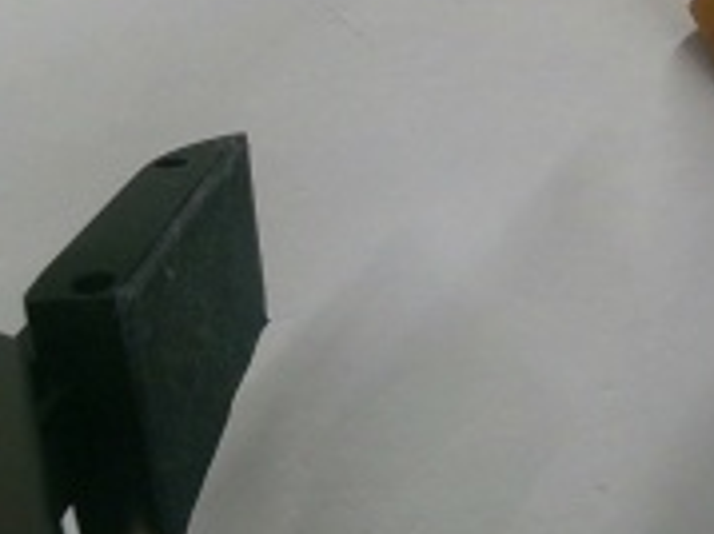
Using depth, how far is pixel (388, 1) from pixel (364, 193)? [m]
0.041 m.

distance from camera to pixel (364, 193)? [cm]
14.1 cm.

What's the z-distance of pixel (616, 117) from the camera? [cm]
14.7 cm.

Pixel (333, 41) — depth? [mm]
154 mm.

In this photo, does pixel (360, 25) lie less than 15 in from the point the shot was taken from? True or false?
True.

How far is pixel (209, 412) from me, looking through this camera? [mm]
90 mm.

